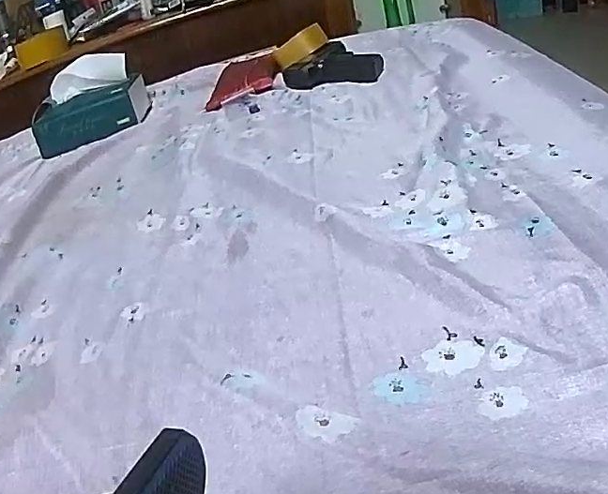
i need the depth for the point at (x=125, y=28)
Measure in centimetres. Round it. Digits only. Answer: 101
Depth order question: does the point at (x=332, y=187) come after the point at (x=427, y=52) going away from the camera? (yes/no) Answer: no
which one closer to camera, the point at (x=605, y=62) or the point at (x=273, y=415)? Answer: point at (x=273, y=415)
